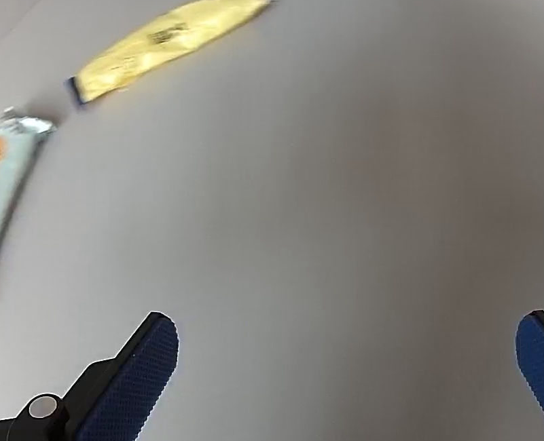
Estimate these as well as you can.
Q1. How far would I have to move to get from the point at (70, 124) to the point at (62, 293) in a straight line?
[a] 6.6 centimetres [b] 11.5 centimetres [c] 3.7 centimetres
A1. [b] 11.5 centimetres

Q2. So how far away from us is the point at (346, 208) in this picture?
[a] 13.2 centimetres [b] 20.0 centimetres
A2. [b] 20.0 centimetres

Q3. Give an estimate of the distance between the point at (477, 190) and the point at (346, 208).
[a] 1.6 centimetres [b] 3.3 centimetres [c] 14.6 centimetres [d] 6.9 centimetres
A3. [d] 6.9 centimetres

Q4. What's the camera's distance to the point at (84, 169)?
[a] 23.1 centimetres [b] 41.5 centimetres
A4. [a] 23.1 centimetres

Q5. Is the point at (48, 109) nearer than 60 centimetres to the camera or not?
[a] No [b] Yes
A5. [b] Yes

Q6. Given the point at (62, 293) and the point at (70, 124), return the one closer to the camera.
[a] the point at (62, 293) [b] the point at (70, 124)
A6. [a] the point at (62, 293)

